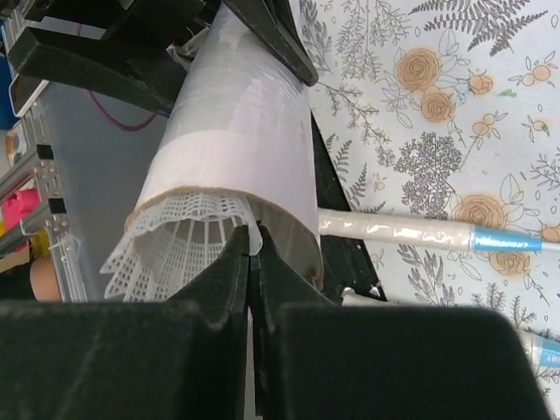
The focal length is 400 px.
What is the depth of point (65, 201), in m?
0.722
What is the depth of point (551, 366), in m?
0.303
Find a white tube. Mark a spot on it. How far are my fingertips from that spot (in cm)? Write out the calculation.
Where the fingertips would meet: pixel (251, 233), depth ≈ 14.9 cm
White tube: pixel (441, 234), depth ≈ 34.5 cm
Forward = object depth - fingertip depth = 34.5 - 14.9 = 19.6 cm
Right of the fingertips ≈ 16.5 cm
Down from the fingertips ≈ 2.6 cm
Total distance = √(forward² + right² + down²) = √(19.6² + 16.5² + 2.6²) = 25.8 cm
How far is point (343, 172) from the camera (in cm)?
41.6
